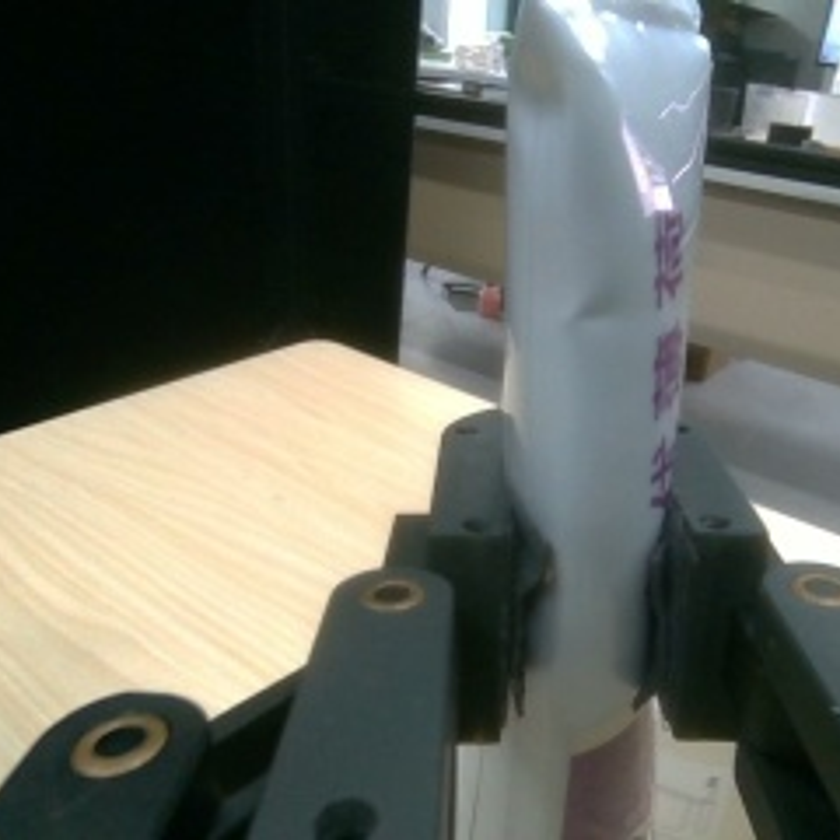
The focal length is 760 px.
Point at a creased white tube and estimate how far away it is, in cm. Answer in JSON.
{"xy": [607, 106], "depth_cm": 6.8}
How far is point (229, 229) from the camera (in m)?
1.41
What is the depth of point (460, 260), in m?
1.93
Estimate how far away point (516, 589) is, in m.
0.08
